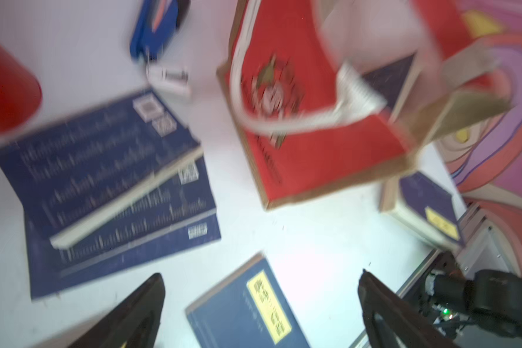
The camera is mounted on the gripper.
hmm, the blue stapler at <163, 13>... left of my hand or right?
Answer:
left
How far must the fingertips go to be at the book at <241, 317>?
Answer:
about 24.5 cm
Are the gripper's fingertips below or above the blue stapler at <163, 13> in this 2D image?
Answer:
below
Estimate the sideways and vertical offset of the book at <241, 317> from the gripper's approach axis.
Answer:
2.6 cm left, then 21.9 cm down
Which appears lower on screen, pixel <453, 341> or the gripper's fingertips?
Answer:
pixel <453, 341>
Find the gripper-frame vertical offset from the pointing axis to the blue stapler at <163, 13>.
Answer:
16.1 cm up
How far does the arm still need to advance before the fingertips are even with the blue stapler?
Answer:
about 34.2 cm
